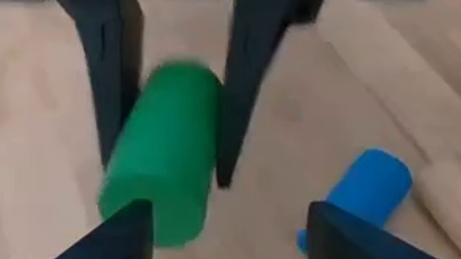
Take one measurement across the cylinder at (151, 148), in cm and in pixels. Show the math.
True size ≈ 2.8 cm
Edges: (117, 142), (214, 161)
Size in the image = √((214 - 117)² + (161 - 142)²) = 99 px
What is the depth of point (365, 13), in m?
0.359
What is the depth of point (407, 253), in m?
0.078
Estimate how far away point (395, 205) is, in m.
0.254
